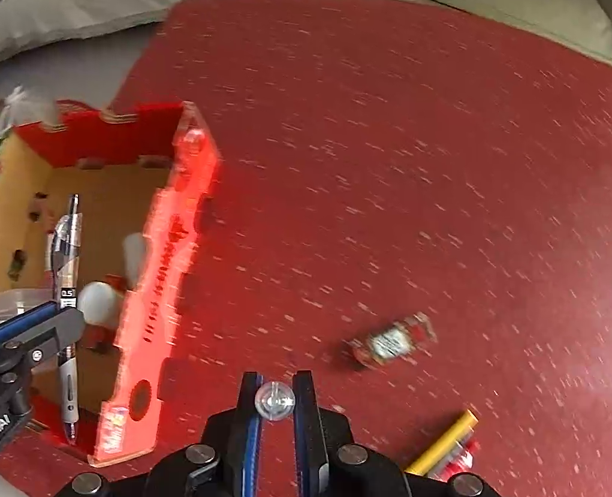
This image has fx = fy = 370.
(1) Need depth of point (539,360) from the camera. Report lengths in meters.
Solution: The range from the camera to point (539,360) is 0.260 meters.
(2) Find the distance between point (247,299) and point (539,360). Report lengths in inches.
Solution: Point (539,360) lies at a distance from point (247,299) of about 10.2 inches.
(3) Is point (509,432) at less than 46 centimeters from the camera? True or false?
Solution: True
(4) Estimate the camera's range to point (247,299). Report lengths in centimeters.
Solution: Point (247,299) lies at roughly 30.3 centimeters from the camera.
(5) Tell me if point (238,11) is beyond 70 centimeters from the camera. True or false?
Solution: False
